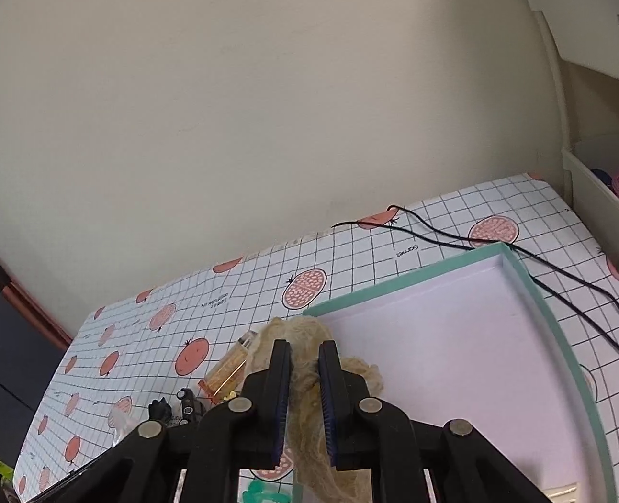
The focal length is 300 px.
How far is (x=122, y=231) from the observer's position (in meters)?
0.630

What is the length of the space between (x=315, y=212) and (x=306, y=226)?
0.034m

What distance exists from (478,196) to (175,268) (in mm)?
657

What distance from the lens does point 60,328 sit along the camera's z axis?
1228mm

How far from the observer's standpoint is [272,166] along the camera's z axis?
476 mm

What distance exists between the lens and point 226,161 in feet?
1.572

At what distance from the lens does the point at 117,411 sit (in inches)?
14.25

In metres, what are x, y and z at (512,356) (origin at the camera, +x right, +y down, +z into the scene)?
(0.174, 0.085, 0.194)

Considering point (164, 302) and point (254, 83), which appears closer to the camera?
point (254, 83)

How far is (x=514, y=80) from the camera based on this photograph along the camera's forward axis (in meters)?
0.307

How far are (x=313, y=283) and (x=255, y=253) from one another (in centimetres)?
17.1

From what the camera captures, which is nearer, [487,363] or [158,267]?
[487,363]

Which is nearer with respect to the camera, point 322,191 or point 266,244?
point 322,191

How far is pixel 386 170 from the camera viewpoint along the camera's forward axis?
0.451 metres

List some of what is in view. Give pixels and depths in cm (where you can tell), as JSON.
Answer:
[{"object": "teal-edged box", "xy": [554, 340]}, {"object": "table", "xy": [248, 288], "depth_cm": 46.2}, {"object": "pale clip", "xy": [564, 498]}]

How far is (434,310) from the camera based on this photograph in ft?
0.891

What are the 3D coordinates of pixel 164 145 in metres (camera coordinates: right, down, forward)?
(-0.264, -0.199, 0.471)
